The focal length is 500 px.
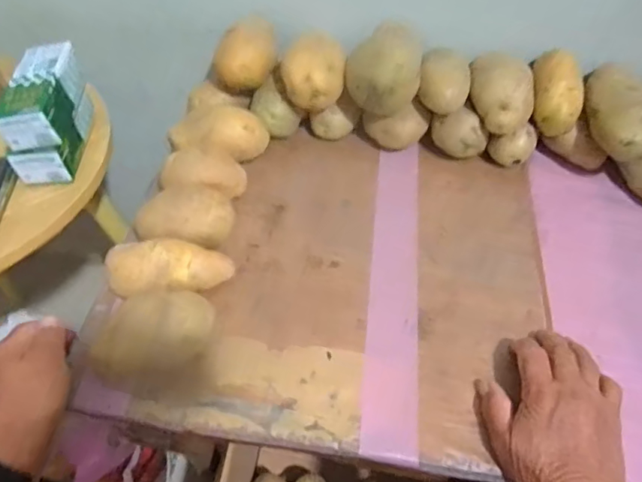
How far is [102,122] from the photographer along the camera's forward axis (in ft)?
1.91

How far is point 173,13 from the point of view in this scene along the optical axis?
626 millimetres

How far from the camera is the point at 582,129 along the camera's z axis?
1.867ft

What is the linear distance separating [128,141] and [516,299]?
59.4 centimetres

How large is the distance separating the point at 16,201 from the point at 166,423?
0.28 meters

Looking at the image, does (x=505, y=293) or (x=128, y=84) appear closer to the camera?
(x=505, y=293)

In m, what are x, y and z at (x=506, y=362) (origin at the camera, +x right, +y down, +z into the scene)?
(0.159, 0.104, 0.427)

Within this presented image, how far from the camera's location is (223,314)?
0.45m

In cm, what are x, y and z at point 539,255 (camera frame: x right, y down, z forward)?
(22.1, 1.5, 50.7)

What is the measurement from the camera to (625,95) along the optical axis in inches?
20.91

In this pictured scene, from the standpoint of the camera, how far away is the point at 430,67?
0.55 metres

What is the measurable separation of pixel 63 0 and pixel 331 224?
17.80 inches

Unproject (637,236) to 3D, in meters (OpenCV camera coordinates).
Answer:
(0.334, -0.004, 0.528)

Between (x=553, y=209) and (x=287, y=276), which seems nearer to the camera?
(x=287, y=276)

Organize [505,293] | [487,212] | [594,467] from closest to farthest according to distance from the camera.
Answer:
[594,467], [505,293], [487,212]

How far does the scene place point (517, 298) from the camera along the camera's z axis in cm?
47.4

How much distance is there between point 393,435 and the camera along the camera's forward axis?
1.264 ft

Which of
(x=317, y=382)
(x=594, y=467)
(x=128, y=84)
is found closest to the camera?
(x=594, y=467)

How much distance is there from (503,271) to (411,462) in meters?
0.22

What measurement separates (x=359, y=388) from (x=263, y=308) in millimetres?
114

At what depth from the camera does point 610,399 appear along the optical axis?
0.38 m

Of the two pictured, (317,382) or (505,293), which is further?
(505,293)

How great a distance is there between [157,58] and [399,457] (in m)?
0.57
